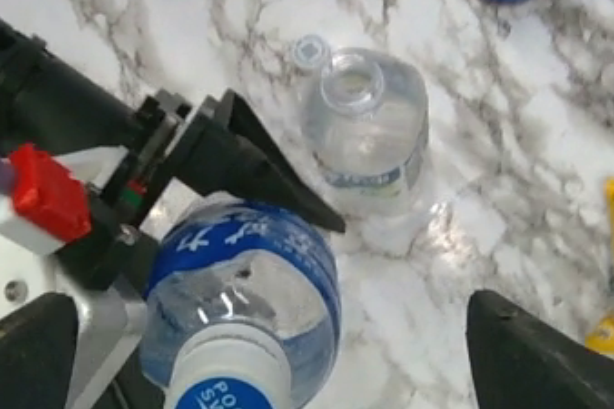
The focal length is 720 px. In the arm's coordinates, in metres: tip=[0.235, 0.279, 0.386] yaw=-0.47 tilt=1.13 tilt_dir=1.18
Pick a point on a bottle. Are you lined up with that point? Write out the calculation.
Bottle: at (240, 344)
Going straight down, the gripper lands at: (314, 333)
Gap right in the image ≈ -0.014 m
Gap up in the image ≈ -0.006 m
Image right, in the arm's axes = (cos(yaw), sin(yaw)) = (cos(-0.47), sin(-0.47)) = (0.892, -0.453)
Image up, in the arm's axes = (-sin(yaw), cos(yaw)) = (0.453, 0.892)
Move = gap right * image right + gap up * image up = -0.014 * (0.892, -0.453) + (-0.006) * (0.453, 0.892) = (-0.015, 0.001) m
New position = tip + move = (0.235, 0.279) + (-0.015, 0.001) = (0.220, 0.280) m
Length of the move = sqrt((-0.015)^2 + 0.001^2) = 0.015 m
Lined up (within 0.02 m)? 0.015 < 0.02, so yes
